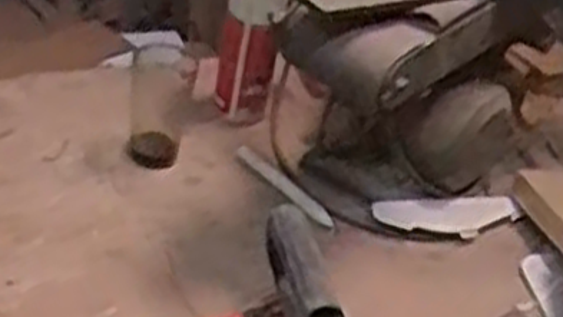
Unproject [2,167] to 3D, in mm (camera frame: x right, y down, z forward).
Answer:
(-301, 9, 1162)

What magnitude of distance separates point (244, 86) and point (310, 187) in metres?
0.15

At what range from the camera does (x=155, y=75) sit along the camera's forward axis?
1.18 metres

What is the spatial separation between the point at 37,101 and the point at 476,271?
53.1 centimetres

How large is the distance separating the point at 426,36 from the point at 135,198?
37.1 centimetres

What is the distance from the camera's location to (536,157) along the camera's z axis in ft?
4.32

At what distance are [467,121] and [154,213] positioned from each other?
0.35 m

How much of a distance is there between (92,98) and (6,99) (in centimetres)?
9.7

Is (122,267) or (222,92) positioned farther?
(222,92)

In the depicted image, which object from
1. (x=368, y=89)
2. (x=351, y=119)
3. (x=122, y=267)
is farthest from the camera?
(x=351, y=119)

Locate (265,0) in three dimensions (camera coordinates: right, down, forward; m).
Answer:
(-0.017, -0.173, 1.193)

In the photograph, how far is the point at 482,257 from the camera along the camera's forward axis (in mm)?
1119

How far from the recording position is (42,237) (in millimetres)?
1086

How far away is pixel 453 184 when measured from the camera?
1165mm

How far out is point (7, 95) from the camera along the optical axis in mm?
1242

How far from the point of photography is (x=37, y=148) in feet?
3.91

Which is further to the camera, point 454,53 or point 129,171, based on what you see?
point 129,171

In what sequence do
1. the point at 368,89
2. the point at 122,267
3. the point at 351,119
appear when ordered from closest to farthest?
the point at 368,89, the point at 122,267, the point at 351,119

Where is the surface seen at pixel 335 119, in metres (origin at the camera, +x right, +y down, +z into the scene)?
(0.059, -0.042, 1.174)

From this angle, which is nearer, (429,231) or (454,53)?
(454,53)

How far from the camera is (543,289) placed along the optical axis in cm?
110.5

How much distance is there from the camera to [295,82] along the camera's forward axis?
1.27m

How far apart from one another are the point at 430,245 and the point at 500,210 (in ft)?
0.37
